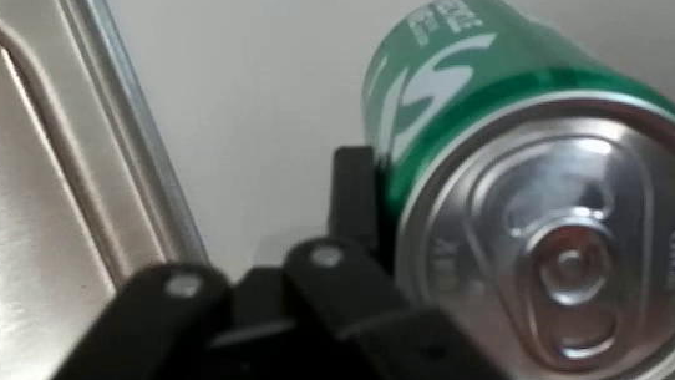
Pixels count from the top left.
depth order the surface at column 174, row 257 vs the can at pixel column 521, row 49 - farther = surface at column 174, row 257
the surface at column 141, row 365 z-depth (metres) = 0.104
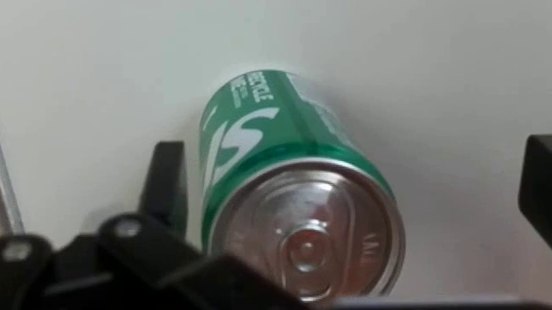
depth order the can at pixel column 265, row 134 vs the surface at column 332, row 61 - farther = surface at column 332, row 61
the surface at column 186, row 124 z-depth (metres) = 0.272
